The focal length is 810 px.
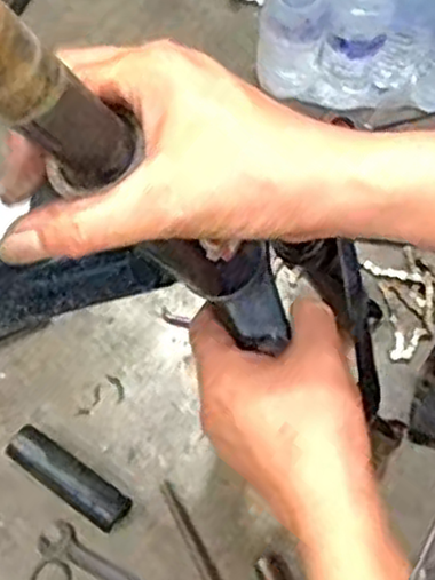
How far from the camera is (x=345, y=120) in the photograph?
35.25 inches

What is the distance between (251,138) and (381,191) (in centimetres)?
5.3

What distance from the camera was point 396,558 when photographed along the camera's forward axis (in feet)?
1.245

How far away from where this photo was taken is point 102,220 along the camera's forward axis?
0.298 meters

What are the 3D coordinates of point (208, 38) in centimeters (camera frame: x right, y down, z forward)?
(-1.1, -30.6, 95.5)

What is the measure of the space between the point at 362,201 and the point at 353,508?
15.2cm

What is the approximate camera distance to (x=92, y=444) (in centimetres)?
78.0

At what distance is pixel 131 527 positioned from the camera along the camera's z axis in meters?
0.755

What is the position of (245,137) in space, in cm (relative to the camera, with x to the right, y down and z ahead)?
(1.1, -5.8, 30.1)

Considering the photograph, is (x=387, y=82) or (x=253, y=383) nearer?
(x=253, y=383)

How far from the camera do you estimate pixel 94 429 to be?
30.89 inches

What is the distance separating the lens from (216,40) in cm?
95.7

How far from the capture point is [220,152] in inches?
11.73

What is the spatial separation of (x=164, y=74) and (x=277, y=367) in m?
0.172

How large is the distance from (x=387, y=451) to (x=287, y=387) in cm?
39.5

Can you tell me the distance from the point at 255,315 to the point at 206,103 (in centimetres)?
17.2

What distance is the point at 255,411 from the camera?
40.7cm

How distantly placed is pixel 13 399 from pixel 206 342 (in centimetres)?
40.7

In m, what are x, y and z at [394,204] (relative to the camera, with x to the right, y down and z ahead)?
(0.067, -0.033, 0.301)
